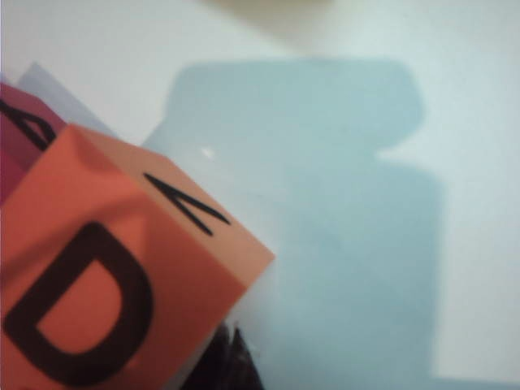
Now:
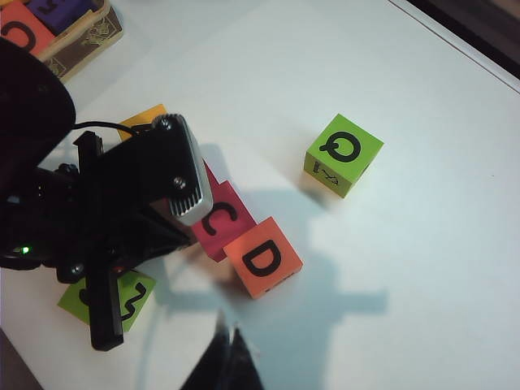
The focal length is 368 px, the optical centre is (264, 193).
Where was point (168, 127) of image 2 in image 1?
out of view
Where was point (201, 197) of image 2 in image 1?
moved
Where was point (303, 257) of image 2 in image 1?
[240, 196]
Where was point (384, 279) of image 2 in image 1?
[494, 222]
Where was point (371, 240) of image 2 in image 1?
[441, 111]
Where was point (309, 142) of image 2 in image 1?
out of view
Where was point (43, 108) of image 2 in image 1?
moved
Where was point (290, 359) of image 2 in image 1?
out of view
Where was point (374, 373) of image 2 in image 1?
out of view
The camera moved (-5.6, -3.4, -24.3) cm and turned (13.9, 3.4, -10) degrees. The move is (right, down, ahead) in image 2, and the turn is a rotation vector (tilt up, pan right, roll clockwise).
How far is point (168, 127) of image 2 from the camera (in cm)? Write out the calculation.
Same point in image 1: out of view, so can't triangulate
Depth by eye ≈ 23.3 cm
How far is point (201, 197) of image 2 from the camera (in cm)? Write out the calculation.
Same point in image 1: it moved, so can't triangulate
Depth by eye ≈ 21.4 cm
